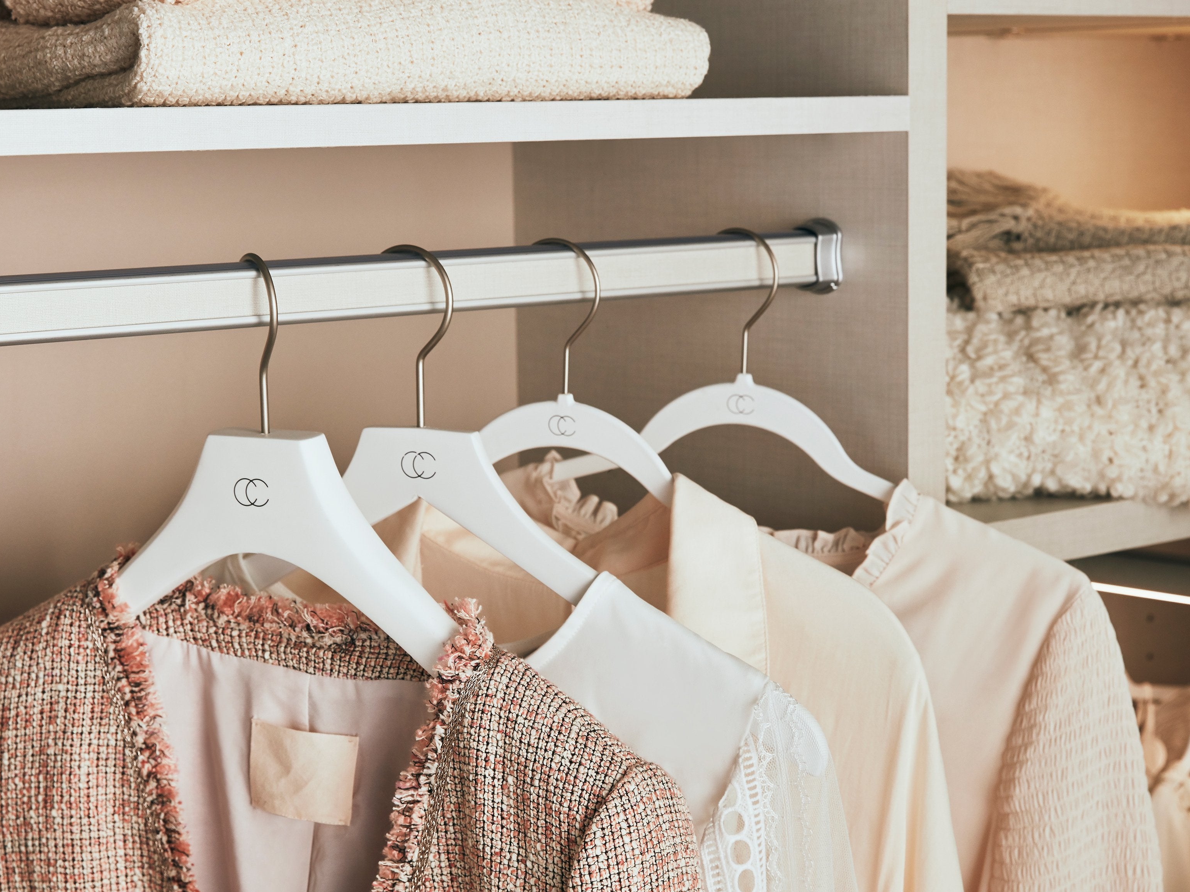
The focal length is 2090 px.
In this picture, how far from the camera is point (1165, 327)?
[A] 2.35 m
[B] 1.58 m
[C] 3.49 m
[D] 5.17 m

[B] 1.58 m

I want to know how far the hanger hook at pixel (271, 332) is from the camera.
[A] 2.80 m
[B] 1.16 m
[C] 1.80 m
[D] 0.74 m

[B] 1.16 m

By how much does the camera's distance to point (898, 167) exceed its distance to the white closet shelf at pixel (360, 121)?
[A] 0.17 m
[B] 0.27 m

[B] 0.27 m

Along the viewing direction, how far away is the white wooden hanger at pixel (285, 524)?
[A] 0.61 m
[B] 1.12 m
[C] 2.06 m
[D] 3.79 m

[B] 1.12 m

Give me the direct distance from the metal hanger hook at pixel (439, 331) to point (898, 167).
[A] 0.38 m
[B] 0.89 m
[C] 0.58 m

[A] 0.38 m

How much distance separates the camera from the metal hanger hook at pixel (439, 331)?
[A] 1.22 m
[B] 1.95 m

[A] 1.22 m

